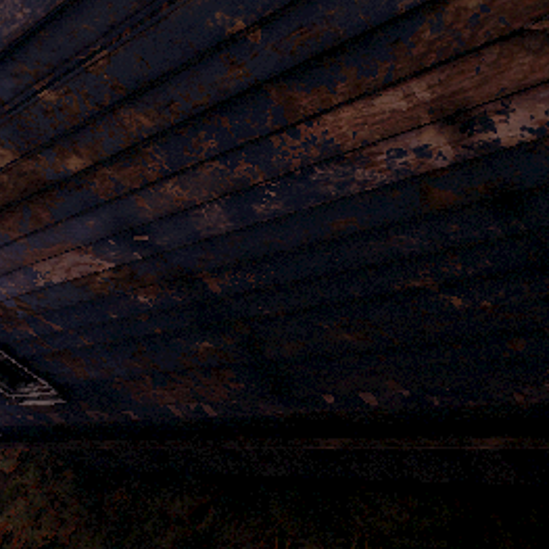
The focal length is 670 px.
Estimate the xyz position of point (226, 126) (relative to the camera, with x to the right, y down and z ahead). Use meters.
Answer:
(-0.20, -0.64, 2.83)

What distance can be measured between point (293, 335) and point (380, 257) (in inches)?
41.4

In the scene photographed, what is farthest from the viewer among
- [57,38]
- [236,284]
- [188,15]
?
[236,284]

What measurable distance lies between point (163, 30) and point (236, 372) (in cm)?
268

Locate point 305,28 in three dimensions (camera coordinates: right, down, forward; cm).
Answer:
(11, -88, 231)

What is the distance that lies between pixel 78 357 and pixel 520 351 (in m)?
3.50

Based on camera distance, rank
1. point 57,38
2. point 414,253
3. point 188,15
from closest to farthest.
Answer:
point 188,15 < point 57,38 < point 414,253

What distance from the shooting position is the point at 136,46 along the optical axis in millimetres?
2637

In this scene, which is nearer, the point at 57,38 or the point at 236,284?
the point at 57,38

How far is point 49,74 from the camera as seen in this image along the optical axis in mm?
2965

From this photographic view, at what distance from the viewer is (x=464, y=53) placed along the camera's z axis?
7.17 ft

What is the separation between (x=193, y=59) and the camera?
260 centimetres

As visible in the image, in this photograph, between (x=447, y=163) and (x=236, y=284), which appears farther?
(x=236, y=284)

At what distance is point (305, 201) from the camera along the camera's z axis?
302 centimetres

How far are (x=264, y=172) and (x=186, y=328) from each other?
5.74 feet

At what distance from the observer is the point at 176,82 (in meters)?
2.74

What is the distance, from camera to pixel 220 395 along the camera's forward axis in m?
5.06

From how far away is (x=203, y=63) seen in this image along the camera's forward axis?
2.61 meters

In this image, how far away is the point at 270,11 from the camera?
7.53ft

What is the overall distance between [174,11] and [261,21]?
1.12ft

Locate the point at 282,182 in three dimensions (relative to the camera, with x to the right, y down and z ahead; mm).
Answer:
(42, -426, 2996)

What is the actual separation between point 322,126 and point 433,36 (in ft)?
2.03
